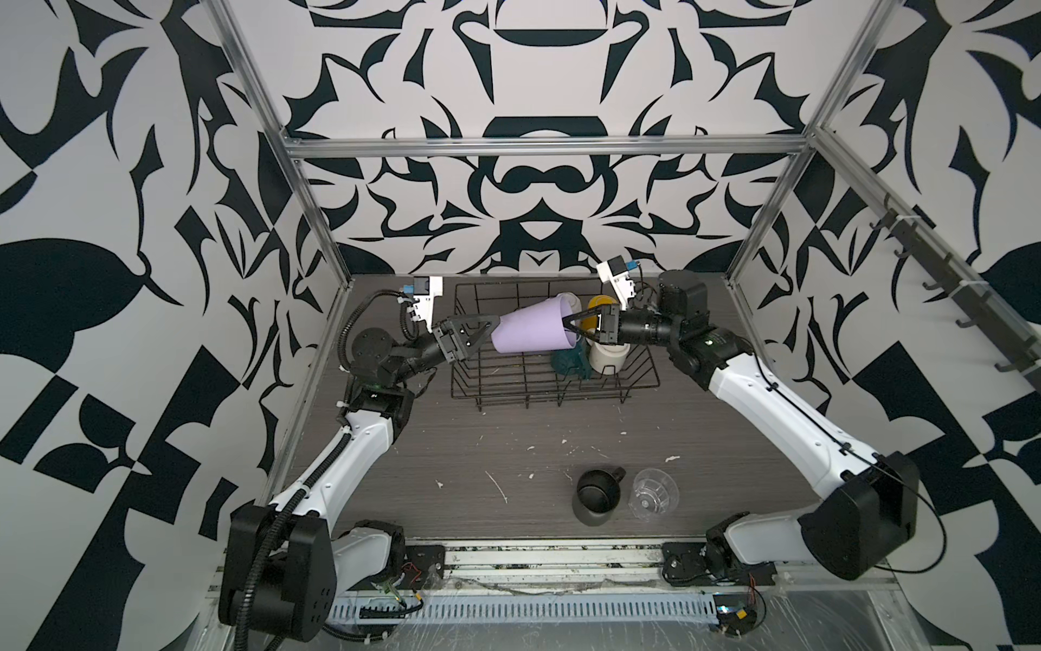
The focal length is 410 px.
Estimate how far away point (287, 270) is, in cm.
101.5
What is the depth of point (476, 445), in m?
0.908
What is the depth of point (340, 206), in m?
1.098
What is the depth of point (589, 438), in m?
0.921
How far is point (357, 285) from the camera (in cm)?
123.5
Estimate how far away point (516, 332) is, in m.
0.693
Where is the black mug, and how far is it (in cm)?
(597, 492), 83.5 cm
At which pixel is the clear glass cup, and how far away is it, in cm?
(655, 495), 83.2 cm
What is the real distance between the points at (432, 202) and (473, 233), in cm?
14.1
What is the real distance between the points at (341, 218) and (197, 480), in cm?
69.8
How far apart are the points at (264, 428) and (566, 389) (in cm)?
68.3
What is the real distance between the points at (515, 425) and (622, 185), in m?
0.659
